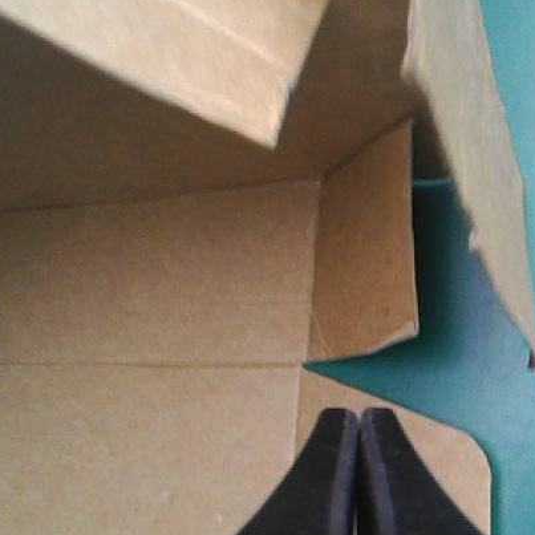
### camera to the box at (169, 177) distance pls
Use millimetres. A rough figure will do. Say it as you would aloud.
Three hundred forty-two millimetres.

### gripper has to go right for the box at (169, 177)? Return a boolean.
False

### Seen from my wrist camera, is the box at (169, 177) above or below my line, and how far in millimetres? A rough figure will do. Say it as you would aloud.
Three millimetres up.

